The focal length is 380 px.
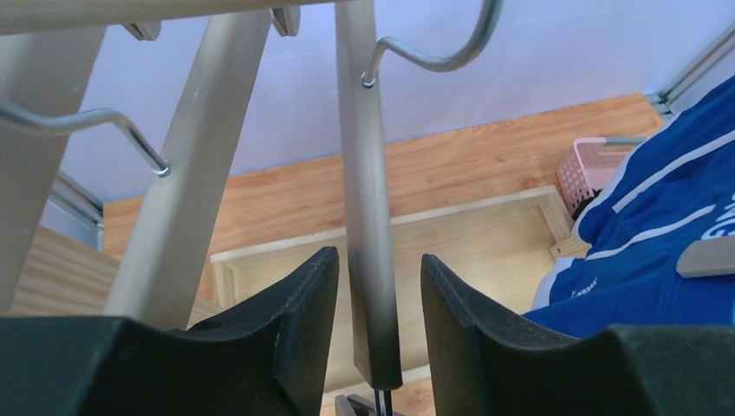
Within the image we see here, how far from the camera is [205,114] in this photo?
109mm

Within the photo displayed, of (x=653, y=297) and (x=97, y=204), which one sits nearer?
(x=653, y=297)

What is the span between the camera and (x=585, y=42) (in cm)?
61.9

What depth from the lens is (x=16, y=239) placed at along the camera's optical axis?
111mm

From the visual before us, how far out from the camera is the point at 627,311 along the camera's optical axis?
0.18 m

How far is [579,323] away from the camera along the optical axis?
8.13 inches

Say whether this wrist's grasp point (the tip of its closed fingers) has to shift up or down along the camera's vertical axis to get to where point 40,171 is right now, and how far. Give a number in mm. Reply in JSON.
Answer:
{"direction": "up", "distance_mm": 31}

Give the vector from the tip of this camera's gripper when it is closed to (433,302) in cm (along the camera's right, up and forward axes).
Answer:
(1.9, -0.9, -3.4)

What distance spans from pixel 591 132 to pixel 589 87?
88mm

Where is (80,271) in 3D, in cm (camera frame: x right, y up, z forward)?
(-15.3, -3.1, 19.2)

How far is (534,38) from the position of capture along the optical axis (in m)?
0.58

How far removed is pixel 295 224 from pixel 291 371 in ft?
1.81

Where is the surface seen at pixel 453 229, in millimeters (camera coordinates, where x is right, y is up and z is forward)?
(136, -30, 640)

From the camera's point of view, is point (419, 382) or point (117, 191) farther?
point (117, 191)

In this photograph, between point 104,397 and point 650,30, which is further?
point 650,30

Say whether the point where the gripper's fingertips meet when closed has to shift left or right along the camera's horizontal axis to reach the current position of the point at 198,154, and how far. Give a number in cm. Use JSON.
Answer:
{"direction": "left", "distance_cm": 4.9}

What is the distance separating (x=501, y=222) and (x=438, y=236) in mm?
118

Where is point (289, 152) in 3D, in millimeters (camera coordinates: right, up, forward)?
(-148, 103, 653)

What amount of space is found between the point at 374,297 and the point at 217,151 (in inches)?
2.72

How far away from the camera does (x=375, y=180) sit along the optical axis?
132 millimetres

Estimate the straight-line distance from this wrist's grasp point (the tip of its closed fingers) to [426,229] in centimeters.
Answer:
48.6

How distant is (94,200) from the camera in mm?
605

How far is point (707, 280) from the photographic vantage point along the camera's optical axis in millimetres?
154

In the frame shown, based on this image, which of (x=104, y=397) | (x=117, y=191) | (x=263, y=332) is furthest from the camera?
(x=117, y=191)

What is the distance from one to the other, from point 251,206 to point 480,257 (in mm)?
394

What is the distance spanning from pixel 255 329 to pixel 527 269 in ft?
2.03

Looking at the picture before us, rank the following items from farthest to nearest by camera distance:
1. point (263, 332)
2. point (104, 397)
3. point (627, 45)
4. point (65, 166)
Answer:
point (627, 45)
point (65, 166)
point (263, 332)
point (104, 397)
